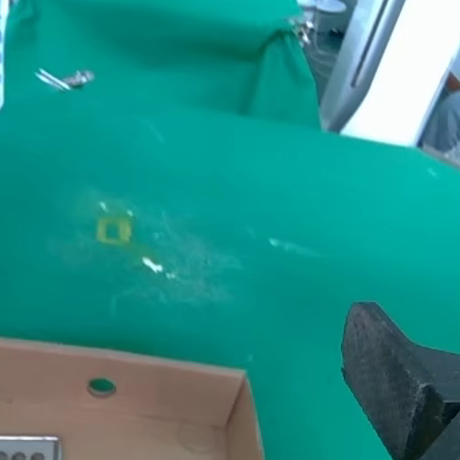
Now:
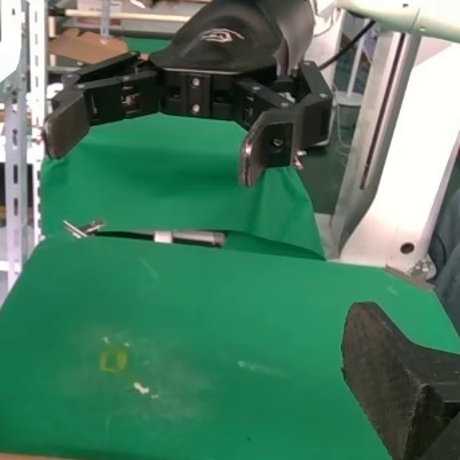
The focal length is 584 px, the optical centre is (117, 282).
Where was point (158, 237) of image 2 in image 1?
hidden
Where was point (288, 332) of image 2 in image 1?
[323, 210]
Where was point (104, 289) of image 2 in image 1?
[98, 147]
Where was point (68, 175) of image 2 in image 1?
[38, 34]
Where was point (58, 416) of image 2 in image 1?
[47, 295]
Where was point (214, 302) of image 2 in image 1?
[233, 172]
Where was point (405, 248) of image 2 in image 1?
hidden
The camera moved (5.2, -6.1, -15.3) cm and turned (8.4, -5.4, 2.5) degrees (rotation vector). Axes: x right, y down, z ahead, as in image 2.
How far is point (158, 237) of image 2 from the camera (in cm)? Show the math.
In image 1: hidden, so can't triangulate
Depth by eye: about 142.5 cm
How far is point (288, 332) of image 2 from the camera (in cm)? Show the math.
In image 1: (323, 210)
Lens distortion: small
Corrected for the turn = (323, 210) rotated by (-8.4, 5.4, -2.5) degrees = (384, 285)
Shift in x = 384 - 288 = 96 px
Pixels from centre = 384 - 117 = 267 px
Depth = (focal length * move right - pixels from centre * move ahead) / shift = (584 * 5.2 - 267 * (-15.3)) / 96 = (3036.8 - (-4085.1)) / 96 = 7121.9 / 96 = 74.2 cm
